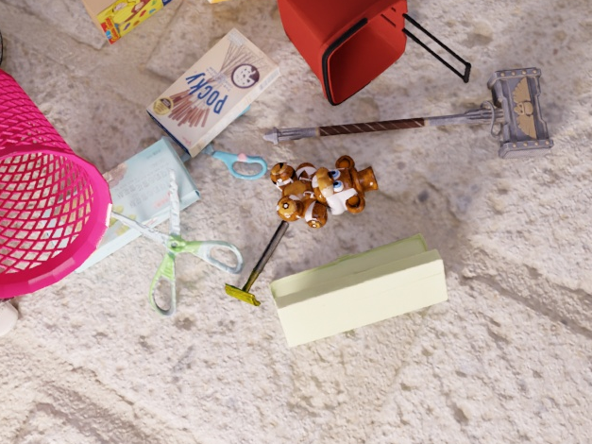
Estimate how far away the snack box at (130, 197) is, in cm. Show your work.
Opposite edges: (76, 271), (199, 195)
Physical size across the view ≈ 16.7 cm
Size in the image = sqrt((199 - 76)^2 + (271 - 195)^2) = 145 px
Focal length ≈ 870 px
Distance = focal length * physical size / size in the image = 870 * 16.7 / 145 = 100.2 cm
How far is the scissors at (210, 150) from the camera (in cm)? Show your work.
Opposite edges: (167, 135), (267, 163)
Physical size across the view ≈ 12.5 cm
Size in the image = sqrt((267 - 167)^2 + (163 - 135)^2) = 104 px
Distance = focal length * physical size / size in the image = 870 * 12.5 / 104 = 104.6 cm
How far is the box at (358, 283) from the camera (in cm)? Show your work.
Opposite edges: (278, 314), (443, 263)
Physical size across the view ≈ 19.1 cm
Size in the image = sqrt((443 - 278)^2 + (314 - 263)^2) = 173 px
Distance = focal length * physical size / size in the image = 870 * 19.1 / 173 = 96.1 cm
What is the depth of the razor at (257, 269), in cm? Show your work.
Opposite edges: (282, 221), (251, 304)
Physical size across the view ≈ 10.1 cm
Size in the image = sqrt((282 - 251)^2 + (304 - 221)^2) = 89 px
Distance = focal length * physical size / size in the image = 870 * 10.1 / 89 = 98.7 cm
